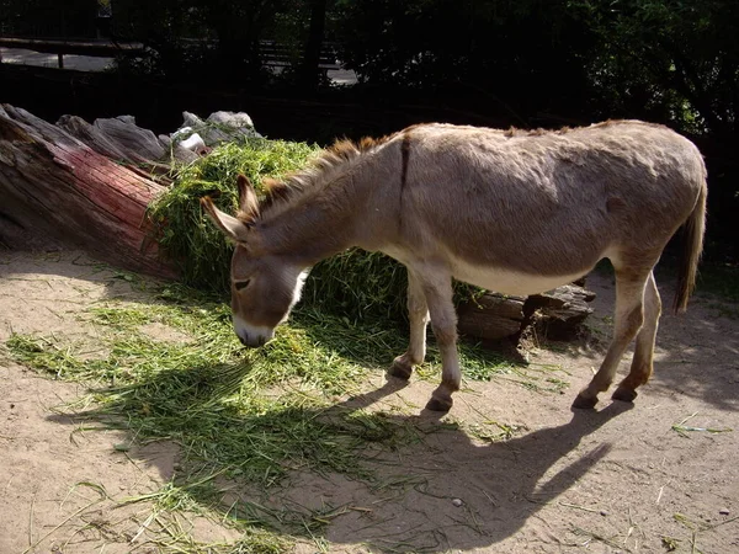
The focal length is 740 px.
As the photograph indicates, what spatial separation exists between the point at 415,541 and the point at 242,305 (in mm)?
1850

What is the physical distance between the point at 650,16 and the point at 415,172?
4545mm

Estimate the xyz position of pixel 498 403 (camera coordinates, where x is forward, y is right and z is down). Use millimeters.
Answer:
(4980, 864, 848)

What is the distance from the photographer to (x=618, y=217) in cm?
448

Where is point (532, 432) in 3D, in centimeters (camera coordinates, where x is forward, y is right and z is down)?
(466, 102, 98)

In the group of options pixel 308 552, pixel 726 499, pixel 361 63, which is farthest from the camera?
pixel 361 63

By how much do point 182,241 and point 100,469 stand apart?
8.52 ft

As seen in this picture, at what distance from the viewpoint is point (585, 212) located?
4430 mm

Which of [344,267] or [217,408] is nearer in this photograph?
[217,408]

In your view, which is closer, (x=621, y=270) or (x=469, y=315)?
(x=621, y=270)

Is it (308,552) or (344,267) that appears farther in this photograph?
(344,267)

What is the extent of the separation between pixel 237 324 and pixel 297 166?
1886mm

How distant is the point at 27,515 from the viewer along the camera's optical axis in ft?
10.8

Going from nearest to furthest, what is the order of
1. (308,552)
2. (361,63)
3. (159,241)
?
(308,552)
(159,241)
(361,63)

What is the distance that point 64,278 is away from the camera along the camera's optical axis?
19.0 feet

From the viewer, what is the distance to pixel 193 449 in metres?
3.96

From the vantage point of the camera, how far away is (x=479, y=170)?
439 cm

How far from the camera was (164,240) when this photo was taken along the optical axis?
19.6ft

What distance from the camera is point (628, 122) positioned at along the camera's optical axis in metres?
4.93

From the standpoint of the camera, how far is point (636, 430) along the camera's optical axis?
4738mm

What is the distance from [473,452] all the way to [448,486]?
0.46 meters

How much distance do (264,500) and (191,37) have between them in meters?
10.3

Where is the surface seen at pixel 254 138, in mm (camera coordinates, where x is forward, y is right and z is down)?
(6801, -1056, -1270)
